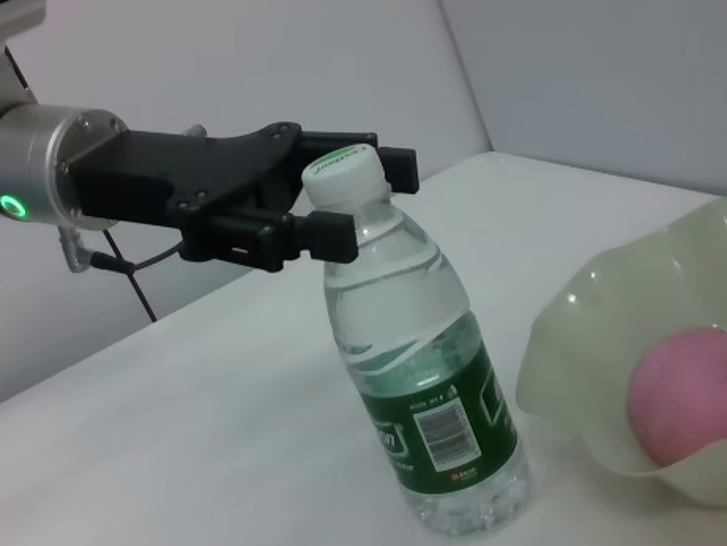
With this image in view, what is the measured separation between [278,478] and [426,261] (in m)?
0.196

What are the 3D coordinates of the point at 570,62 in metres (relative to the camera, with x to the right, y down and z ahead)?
(0.154, -0.157, 0.720)

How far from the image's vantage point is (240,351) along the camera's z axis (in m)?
0.703

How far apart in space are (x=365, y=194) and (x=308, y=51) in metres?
0.491

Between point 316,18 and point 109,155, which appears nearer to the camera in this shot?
point 109,155

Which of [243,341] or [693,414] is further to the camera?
[243,341]

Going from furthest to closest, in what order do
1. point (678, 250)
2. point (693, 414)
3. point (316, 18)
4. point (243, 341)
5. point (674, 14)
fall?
point (316, 18), point (243, 341), point (674, 14), point (678, 250), point (693, 414)

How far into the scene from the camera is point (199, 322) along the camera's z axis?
785 mm

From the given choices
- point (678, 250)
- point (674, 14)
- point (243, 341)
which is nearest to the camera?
point (678, 250)

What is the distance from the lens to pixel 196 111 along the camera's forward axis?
0.823 metres

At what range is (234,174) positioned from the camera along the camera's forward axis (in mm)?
383

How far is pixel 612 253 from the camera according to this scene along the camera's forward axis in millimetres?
487

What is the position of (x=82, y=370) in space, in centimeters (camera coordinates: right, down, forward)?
(-23.0, 8.0, 78.8)

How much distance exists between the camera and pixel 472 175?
0.857 meters

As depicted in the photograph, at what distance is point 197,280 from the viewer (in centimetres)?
87.0

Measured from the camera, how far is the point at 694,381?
1.227 feet

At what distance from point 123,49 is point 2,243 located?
0.621 ft

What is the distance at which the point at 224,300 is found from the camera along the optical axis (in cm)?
81.1

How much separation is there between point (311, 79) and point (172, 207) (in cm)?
50.1

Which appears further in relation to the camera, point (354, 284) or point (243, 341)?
point (243, 341)

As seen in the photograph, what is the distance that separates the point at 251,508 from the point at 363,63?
46.5 centimetres

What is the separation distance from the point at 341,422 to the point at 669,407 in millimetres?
227

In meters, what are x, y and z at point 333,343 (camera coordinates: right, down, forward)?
(-0.021, 0.048, 0.655)
